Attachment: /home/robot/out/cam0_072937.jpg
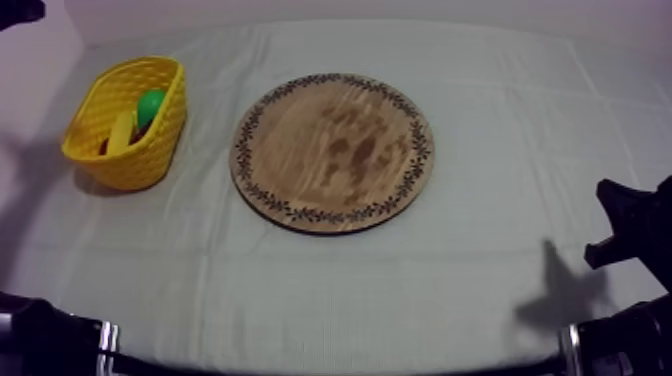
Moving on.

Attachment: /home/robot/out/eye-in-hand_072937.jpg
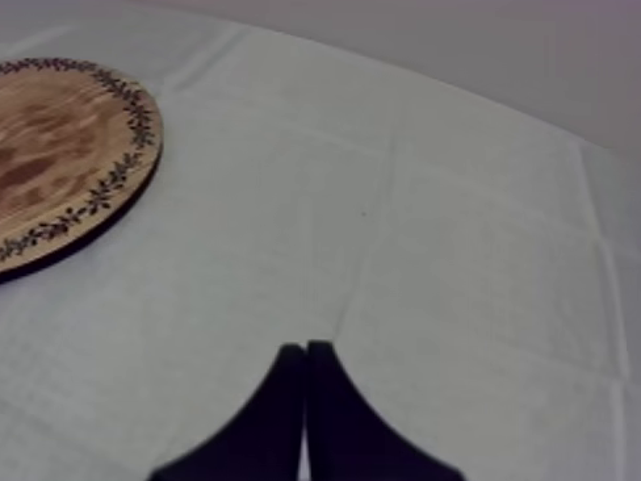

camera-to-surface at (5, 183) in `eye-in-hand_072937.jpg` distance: 33.6 cm
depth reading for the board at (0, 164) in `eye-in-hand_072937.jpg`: 34.7 cm
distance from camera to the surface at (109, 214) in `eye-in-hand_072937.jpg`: 33.1 cm
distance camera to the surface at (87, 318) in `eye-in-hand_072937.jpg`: 28.2 cm
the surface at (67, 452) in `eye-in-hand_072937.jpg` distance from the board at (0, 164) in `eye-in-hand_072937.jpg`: 24.4 cm
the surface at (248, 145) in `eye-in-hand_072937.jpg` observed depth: 43.3 cm
